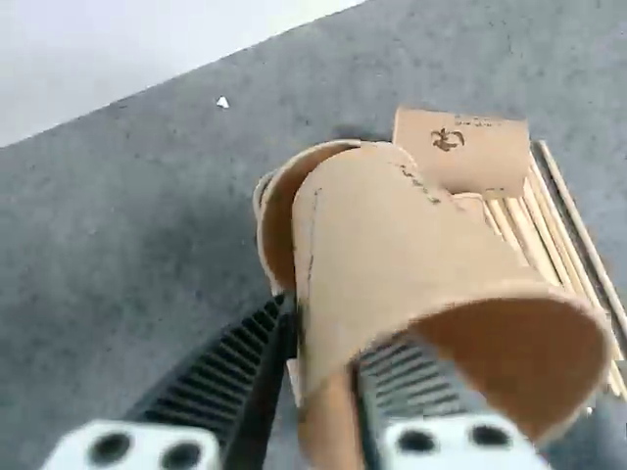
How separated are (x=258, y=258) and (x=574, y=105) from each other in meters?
0.292

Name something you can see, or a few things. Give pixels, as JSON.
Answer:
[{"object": "paper cup", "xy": [411, 265]}]

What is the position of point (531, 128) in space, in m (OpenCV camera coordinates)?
(0.181, -0.087, 0.367)

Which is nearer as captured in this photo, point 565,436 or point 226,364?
point 226,364

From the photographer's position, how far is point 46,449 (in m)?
0.317

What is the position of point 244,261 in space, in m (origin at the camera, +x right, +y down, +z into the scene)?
(-0.054, 0.022, 0.349)

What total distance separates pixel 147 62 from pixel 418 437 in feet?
1.295

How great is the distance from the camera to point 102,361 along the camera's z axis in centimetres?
33.3

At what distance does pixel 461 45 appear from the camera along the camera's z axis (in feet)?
1.298

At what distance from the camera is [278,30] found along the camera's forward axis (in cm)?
41.0

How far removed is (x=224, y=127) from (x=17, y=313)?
0.224 metres

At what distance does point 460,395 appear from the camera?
0.088 m

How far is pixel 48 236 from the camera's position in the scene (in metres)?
0.367

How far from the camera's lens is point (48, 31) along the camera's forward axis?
32.8cm

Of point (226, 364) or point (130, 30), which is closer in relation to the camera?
point (226, 364)

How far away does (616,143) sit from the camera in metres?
0.358

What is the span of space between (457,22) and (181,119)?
0.865 feet

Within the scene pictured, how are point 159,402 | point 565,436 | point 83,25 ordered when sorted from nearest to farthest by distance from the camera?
1. point 159,402
2. point 565,436
3. point 83,25
